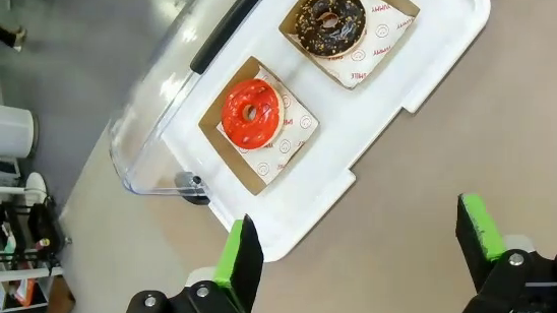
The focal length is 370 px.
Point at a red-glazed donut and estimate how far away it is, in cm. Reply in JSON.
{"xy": [254, 109], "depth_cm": 48.6}
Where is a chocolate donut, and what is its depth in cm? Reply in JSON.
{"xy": [330, 21], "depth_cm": 46.2}
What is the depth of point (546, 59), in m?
0.39
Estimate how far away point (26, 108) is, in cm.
233.4
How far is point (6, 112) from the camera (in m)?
2.04
